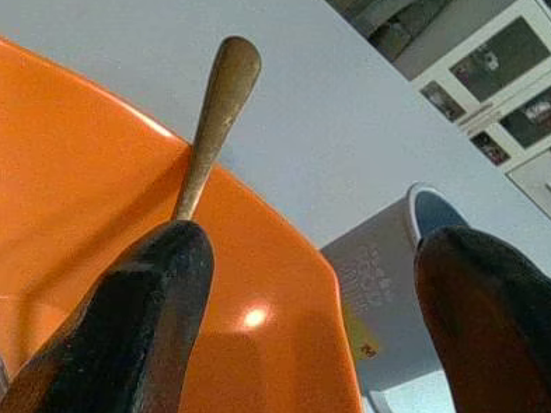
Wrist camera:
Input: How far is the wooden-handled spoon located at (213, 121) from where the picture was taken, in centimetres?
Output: 20.7 centimetres
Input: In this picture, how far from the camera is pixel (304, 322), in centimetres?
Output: 20.1 centimetres
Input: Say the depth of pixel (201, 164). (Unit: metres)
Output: 0.194 metres
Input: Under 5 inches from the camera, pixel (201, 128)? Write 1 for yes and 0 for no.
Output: 0
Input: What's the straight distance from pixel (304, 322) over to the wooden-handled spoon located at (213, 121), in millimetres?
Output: 80 millimetres
